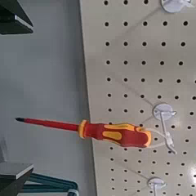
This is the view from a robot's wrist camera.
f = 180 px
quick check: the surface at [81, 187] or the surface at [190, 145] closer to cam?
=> the surface at [190, 145]
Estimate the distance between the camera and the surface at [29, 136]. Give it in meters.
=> 0.433 m
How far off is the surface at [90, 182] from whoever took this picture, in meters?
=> 0.453 m
